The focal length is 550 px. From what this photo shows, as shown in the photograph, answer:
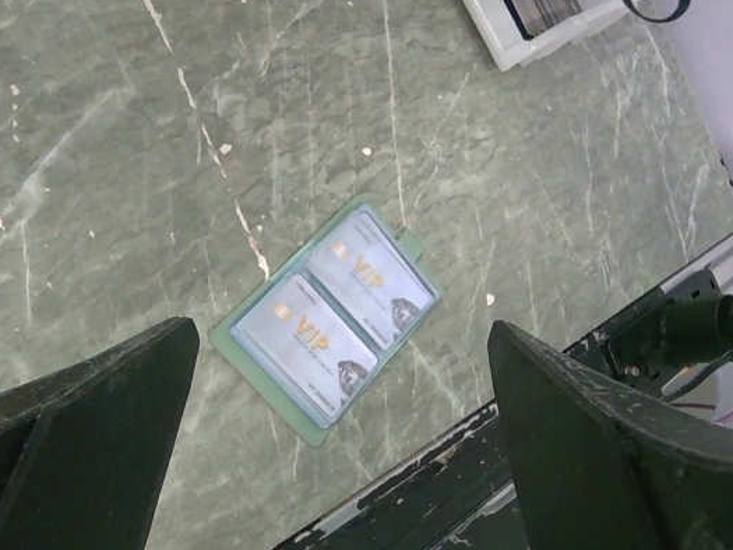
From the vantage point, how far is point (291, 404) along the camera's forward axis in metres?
0.36

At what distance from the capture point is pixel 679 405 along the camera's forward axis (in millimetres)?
547

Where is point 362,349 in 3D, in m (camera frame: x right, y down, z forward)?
(-0.003, 0.052, 0.386)

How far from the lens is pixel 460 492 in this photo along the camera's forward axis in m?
0.41

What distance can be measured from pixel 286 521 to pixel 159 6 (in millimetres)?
359

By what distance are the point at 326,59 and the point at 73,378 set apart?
0.39m

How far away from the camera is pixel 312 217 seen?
39.9cm

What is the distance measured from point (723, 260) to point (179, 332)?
26.82 inches

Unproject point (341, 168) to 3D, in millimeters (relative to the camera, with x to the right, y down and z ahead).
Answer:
(-19, -82, 418)

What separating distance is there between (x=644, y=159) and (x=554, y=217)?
0.555 feet

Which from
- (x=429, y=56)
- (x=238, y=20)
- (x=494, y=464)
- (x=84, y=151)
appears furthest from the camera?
(x=429, y=56)

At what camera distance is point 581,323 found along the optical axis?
506 millimetres

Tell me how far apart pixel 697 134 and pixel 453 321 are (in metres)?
0.45

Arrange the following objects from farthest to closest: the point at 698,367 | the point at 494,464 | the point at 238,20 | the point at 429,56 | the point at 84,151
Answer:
the point at 698,367 > the point at 429,56 > the point at 238,20 > the point at 84,151 > the point at 494,464

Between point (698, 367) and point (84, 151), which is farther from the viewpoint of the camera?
point (698, 367)

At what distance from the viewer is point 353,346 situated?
383 millimetres

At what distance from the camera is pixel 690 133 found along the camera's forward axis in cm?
65.1

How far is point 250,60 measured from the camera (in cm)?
39.9

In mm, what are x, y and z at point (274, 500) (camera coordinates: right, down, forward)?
(-59, 145, 352)

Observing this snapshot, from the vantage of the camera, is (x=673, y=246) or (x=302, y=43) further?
(x=673, y=246)

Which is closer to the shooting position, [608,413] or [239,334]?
[608,413]

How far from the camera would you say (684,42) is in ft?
2.32

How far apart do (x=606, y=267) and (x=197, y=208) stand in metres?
0.39
